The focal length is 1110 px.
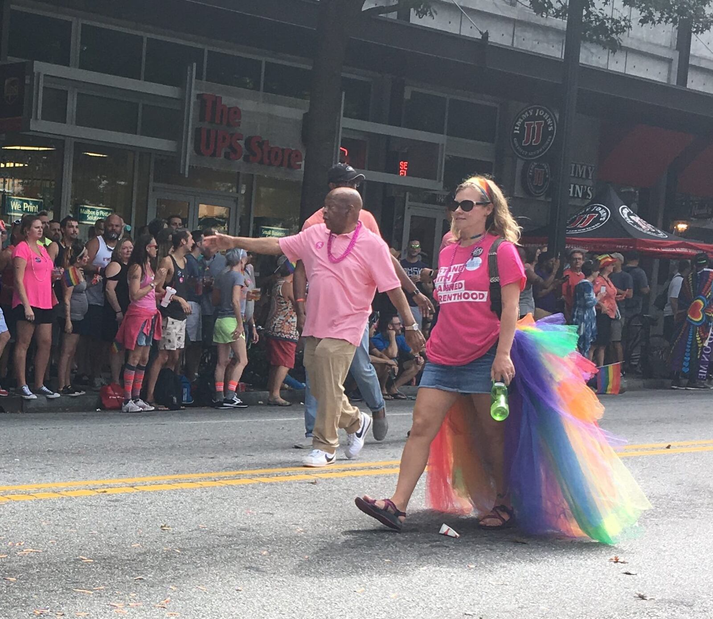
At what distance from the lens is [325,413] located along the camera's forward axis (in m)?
7.22

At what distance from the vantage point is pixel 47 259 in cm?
1133

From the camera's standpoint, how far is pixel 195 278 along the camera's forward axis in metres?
12.3

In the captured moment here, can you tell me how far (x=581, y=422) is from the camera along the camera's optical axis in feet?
19.1

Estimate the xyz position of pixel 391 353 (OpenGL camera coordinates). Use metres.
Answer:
(0.42, -0.54, -13.52)

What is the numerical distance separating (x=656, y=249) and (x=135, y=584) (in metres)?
15.3

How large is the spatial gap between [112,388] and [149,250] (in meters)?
1.50

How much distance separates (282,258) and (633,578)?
27.2ft

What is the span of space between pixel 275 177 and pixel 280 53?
7.21ft

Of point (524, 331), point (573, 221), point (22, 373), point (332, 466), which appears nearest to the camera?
point (524, 331)

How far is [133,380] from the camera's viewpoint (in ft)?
37.9

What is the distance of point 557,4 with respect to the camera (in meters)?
21.4

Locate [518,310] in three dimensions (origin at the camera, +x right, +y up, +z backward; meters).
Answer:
(0.83, -0.01, -5.71)

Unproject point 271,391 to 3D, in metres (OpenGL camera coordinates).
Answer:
(-0.99, -0.95, -12.80)

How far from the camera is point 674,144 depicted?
82.4 feet

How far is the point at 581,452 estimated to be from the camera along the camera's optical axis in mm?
5738

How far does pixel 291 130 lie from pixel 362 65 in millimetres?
2435

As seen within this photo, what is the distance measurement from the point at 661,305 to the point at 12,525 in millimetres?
15699

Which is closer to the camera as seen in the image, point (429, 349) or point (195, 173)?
point (429, 349)

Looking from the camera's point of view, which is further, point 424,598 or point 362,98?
point 362,98

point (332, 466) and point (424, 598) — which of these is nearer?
point (424, 598)

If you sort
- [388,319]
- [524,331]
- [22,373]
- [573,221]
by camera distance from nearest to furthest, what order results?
[524,331] < [22,373] < [388,319] < [573,221]

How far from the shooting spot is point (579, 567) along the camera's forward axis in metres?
5.35
